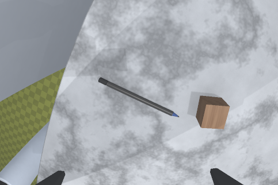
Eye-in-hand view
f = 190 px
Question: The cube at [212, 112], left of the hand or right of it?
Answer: I'd say right.

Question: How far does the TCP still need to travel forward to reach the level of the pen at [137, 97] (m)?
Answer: 0.161 m.

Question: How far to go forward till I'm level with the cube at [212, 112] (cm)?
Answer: 12.9 cm in the pointing direction.

